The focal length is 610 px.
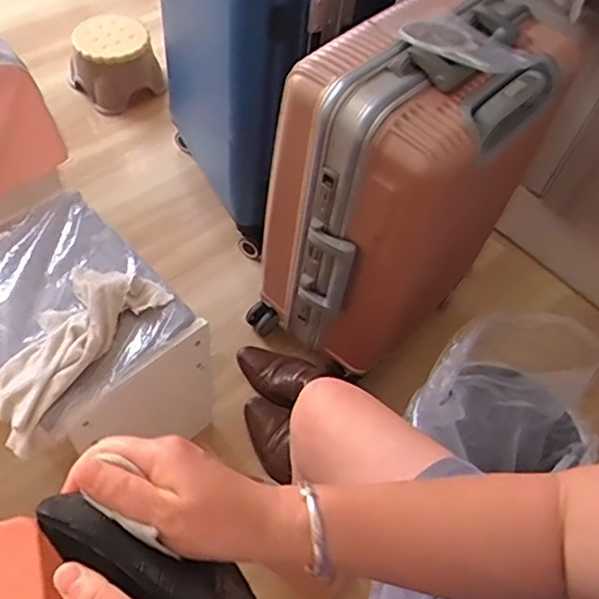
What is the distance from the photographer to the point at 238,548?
327mm

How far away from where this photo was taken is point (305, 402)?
26.22 inches

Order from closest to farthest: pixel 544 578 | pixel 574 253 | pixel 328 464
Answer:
pixel 544 578 < pixel 328 464 < pixel 574 253

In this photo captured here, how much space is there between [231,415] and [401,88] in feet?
2.099

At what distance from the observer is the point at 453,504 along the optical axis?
1.168 feet

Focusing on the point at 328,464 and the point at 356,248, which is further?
the point at 356,248

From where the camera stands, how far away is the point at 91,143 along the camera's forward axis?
69.88 inches

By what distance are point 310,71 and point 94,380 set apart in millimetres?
467

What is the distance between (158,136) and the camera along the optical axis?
5.555 ft

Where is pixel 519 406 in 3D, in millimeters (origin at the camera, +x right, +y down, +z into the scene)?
(284, 138, 805)

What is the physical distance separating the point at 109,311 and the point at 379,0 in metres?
0.630

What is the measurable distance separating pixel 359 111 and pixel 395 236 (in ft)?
0.594

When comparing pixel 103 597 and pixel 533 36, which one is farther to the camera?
pixel 533 36

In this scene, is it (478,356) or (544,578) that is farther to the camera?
(478,356)

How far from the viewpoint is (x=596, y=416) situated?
121.1 centimetres

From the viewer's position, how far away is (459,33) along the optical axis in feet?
2.681

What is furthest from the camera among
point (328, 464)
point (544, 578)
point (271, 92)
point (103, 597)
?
point (271, 92)

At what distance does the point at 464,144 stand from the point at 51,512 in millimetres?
617

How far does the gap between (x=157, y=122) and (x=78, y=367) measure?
3.587 ft

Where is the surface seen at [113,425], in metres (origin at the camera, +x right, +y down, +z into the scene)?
(-0.330, 0.223, 1.076)

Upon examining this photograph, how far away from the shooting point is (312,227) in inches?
34.11

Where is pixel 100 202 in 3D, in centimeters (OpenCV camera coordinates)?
(-62.4, -30.6, 189.2)

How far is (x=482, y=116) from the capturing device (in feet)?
2.443
